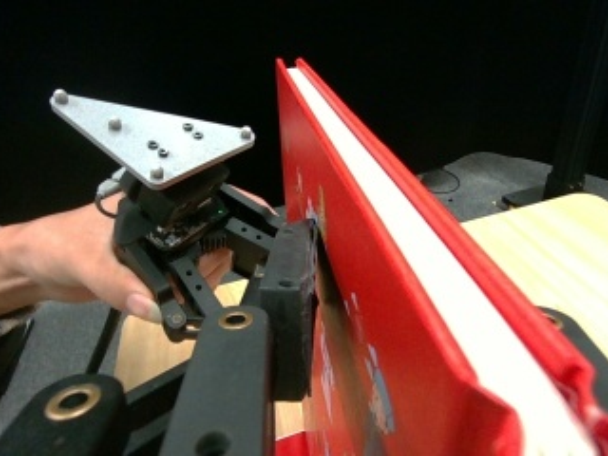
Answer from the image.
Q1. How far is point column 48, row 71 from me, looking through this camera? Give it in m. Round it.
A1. approx. 1.09 m

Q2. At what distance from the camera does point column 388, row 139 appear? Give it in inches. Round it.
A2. approx. 59 in

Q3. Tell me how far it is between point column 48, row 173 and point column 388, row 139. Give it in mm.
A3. approx. 1098 mm

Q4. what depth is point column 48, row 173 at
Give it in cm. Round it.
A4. approx. 124 cm

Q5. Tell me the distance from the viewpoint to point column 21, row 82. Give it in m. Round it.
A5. approx. 1.09 m

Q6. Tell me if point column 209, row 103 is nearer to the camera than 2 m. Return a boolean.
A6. true

